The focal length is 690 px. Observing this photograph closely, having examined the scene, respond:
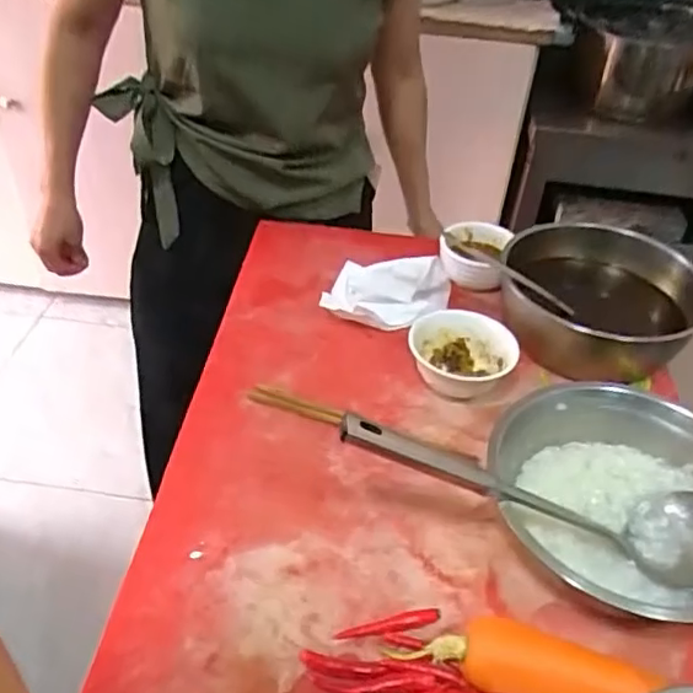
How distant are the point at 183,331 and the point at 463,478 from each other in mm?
611

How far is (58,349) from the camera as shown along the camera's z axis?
2.007 meters

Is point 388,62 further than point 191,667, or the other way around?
point 388,62

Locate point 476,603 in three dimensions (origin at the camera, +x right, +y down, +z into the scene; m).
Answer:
(0.102, 0.203, 0.534)

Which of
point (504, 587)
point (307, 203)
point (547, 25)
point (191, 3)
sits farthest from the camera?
point (547, 25)

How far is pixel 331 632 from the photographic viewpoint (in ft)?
1.672

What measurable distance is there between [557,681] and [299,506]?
0.802 feet

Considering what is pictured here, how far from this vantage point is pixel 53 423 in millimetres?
2015

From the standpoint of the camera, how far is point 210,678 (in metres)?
0.478

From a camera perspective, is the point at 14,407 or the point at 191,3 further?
the point at 14,407

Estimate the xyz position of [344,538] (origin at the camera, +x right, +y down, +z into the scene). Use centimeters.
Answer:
(-0.2, 16.1, 56.9)

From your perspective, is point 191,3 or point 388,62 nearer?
point 191,3

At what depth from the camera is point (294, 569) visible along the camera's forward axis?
0.548 metres

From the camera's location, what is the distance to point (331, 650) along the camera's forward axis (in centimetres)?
50.1

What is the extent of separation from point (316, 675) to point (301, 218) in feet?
2.109

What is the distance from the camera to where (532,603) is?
21.11 inches

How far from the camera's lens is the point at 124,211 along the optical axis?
168.0 cm

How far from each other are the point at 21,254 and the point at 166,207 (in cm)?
117.1

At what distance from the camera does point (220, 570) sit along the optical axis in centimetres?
53.5

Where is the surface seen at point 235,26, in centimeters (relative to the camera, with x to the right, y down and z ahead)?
(-11.8, -34.0, 74.6)

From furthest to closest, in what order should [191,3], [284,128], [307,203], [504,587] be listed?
1. [307,203]
2. [284,128]
3. [191,3]
4. [504,587]

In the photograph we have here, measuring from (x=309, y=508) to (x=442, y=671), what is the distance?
17.7 cm

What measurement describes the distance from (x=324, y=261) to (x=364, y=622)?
50.4cm
